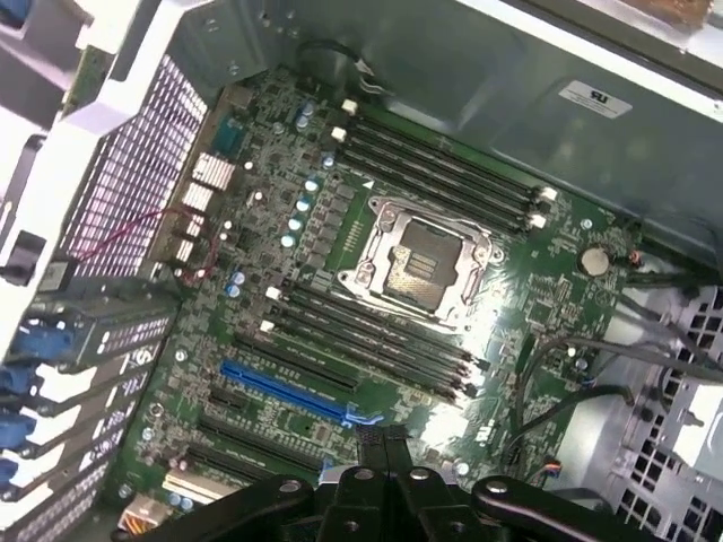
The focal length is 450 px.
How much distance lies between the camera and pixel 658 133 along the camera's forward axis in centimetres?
21.4

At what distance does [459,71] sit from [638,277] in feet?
0.718

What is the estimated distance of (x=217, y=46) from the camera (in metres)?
0.219

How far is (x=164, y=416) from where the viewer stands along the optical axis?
0.309 meters

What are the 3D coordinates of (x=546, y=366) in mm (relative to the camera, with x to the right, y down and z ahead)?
(134, 65, 320)

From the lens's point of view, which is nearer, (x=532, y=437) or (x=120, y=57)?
(x=120, y=57)

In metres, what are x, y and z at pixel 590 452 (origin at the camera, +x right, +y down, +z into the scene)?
(0.177, 0.136, 0.339)

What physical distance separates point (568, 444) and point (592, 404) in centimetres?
3.5

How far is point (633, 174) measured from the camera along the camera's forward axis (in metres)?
0.265

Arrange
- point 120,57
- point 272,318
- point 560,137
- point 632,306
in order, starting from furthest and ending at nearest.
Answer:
point 632,306 > point 272,318 > point 560,137 > point 120,57

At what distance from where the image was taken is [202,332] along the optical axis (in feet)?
1.019

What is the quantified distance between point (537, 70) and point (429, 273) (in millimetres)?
148

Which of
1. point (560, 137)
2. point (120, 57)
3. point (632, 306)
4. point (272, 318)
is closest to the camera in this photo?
point (120, 57)

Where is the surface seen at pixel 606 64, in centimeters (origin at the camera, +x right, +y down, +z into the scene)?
(9.5, -8.2, 17.0)

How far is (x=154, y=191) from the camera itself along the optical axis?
9.82 inches

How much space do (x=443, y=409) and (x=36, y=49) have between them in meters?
0.369

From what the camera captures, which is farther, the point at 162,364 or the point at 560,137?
the point at 162,364

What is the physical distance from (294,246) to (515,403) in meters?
0.192

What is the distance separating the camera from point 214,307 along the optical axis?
1.020ft

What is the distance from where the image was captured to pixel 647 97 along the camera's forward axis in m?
0.191

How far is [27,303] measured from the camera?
0.158 m

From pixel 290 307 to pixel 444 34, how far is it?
0.192 m

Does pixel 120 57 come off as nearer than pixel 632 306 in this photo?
Yes
